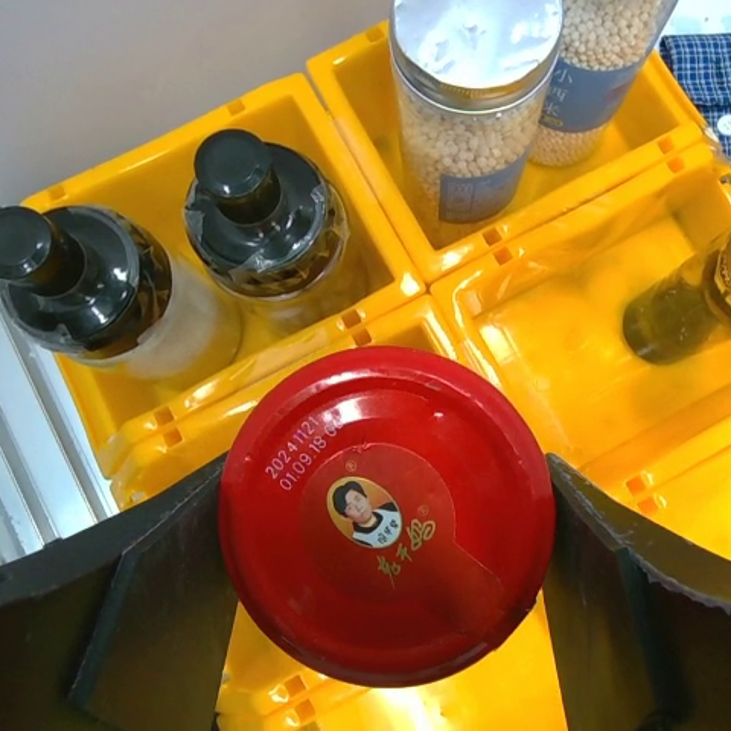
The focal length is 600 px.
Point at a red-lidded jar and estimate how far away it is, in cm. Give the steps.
Position in the image: (387, 503)
Opposite edges: (386, 347), (386, 686)
Size in pixels = 686 - 347 = 339 px
Actual size ≈ 6.4 cm
Depth = focal length · actual size / size in pixels = 600 · 6.4 / 339 = 11.3 cm
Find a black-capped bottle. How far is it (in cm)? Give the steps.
Position in the image: (92, 288)
Opposite edges: (78, 360), (133, 224)
Size in pixels = √((133 - 78)² + (360 - 224)²) = 147 px
Actual size ≈ 5.7 cm
Depth = focal length · actual size / size in pixels = 600 · 5.7 / 147 = 23.3 cm
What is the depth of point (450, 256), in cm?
25.5
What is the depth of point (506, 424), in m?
0.11
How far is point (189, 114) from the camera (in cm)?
33.8
